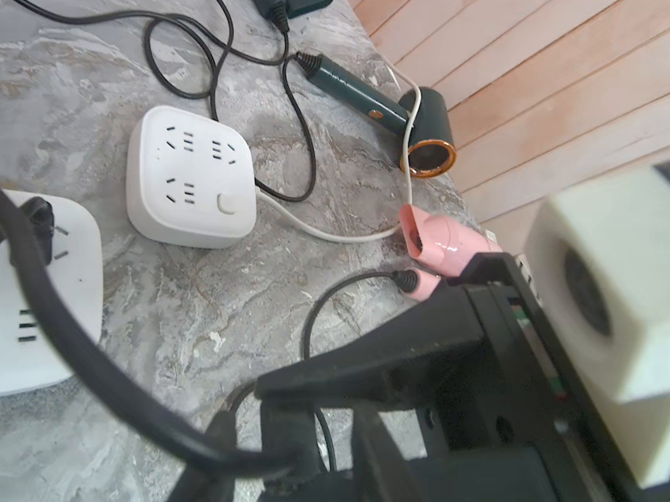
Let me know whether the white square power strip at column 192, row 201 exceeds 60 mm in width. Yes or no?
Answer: Yes.
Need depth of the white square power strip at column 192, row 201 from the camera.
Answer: 289 mm.
